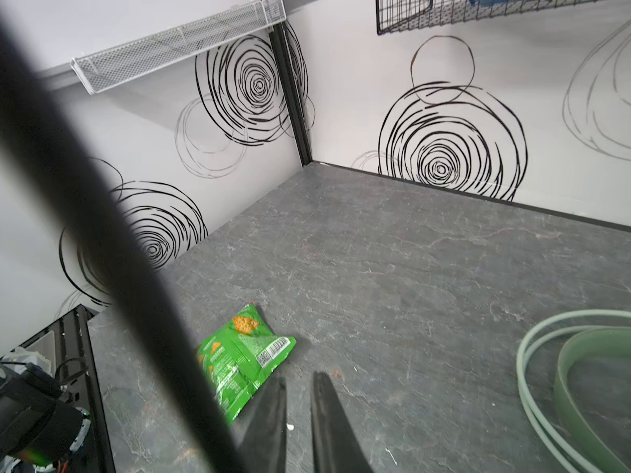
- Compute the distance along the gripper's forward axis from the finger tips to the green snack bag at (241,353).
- Around 18.8 cm
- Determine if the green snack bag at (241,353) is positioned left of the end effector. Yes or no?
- Yes
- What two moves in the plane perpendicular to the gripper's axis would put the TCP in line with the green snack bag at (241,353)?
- Left by 7.2 cm, then down by 20.4 cm
